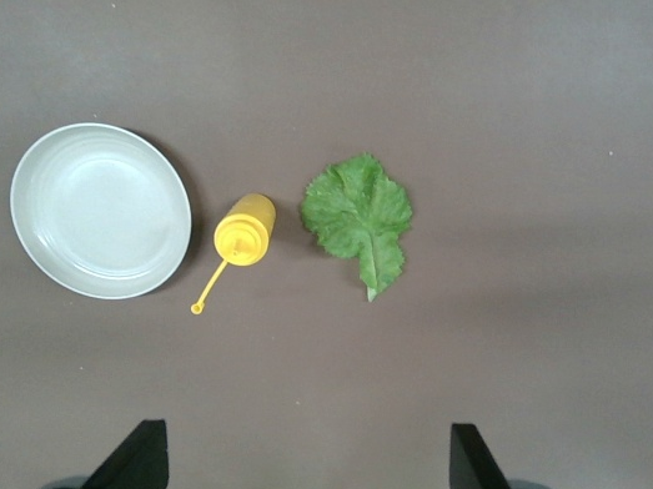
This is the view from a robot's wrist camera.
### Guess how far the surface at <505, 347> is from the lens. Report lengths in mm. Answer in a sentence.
The surface at <505, 347> has a depth from the camera of 602 millimeters.

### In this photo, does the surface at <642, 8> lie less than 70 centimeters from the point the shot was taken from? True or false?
True.

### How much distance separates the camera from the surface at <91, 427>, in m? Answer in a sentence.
The camera is separated from the surface at <91, 427> by 0.642 meters.

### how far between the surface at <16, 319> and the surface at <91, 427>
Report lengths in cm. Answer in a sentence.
The surface at <16, 319> and the surface at <91, 427> sit about 16.9 centimeters from each other.

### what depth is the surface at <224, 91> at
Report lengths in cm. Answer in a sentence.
In this image, the depth of the surface at <224, 91> is roughly 53.5 centimeters.

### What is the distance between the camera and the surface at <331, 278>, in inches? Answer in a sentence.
The surface at <331, 278> appears at a camera distance of 23.0 inches.

